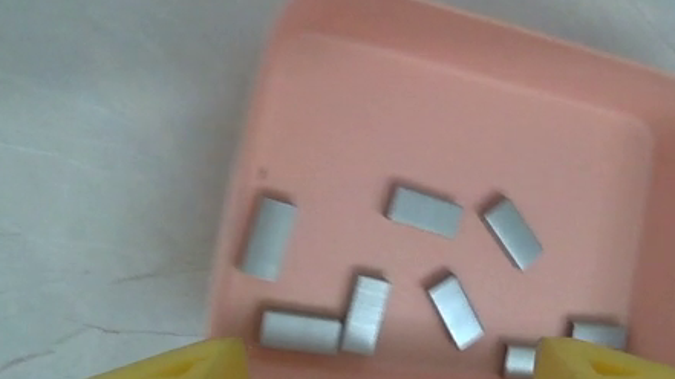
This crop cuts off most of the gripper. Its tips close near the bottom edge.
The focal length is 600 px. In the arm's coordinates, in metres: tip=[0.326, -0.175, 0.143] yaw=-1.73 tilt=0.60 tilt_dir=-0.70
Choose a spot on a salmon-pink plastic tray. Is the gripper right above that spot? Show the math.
Salmon-pink plastic tray: pixel (386, 87)
Spot straight below the gripper: (275, 264)
Gap right in the picture ≈ 0.041 m
Gap up in the picture ≈ 0.061 m
Picture right, in the arm's axes = (cos(yaw), sin(yaw)) = (cos(-1.73), sin(-1.73)) = (-0.159, -0.987)
Picture up, in the arm's axes = (-sin(yaw), cos(yaw)) = (0.987, -0.159)
Move = gap right × picture right + gap up × picture up = 0.041 × (-0.159, -0.987) + 0.061 × (0.987, -0.159) = (0.054, -0.050) m
Goal = tip + move = (0.326, -0.175) + (0.054, -0.050) = (0.380, -0.225) m
Distance to move = √(0.054² + (-0.050)²) = 0.074 m
Lined up (within 0.02 m)? 0.074 ≥ 0.02, so no
